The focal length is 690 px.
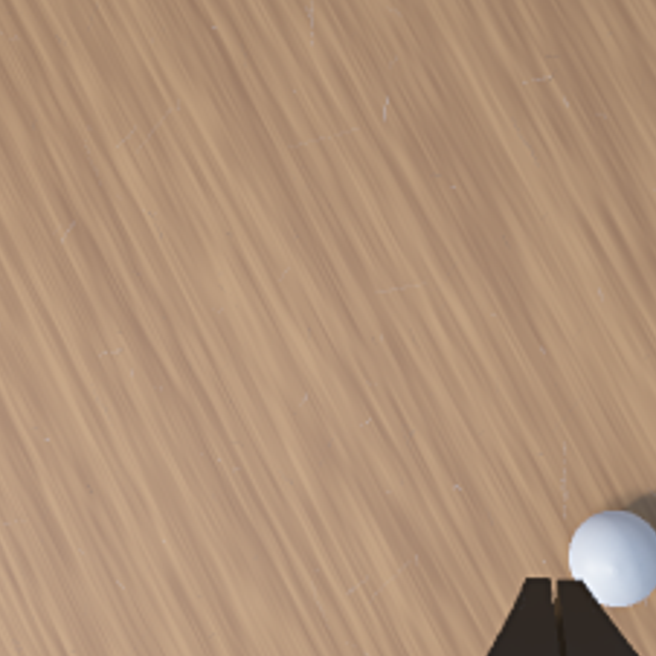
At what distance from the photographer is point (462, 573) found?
8.07 inches

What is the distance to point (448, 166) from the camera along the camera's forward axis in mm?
213

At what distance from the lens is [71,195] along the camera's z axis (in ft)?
0.89

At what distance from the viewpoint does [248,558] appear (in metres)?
0.24

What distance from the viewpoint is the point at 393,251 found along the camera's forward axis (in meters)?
0.22

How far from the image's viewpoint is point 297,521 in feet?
0.75

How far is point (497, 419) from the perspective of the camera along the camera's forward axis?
0.20 m

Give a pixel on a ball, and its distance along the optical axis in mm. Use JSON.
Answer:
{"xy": [616, 558], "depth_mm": 162}
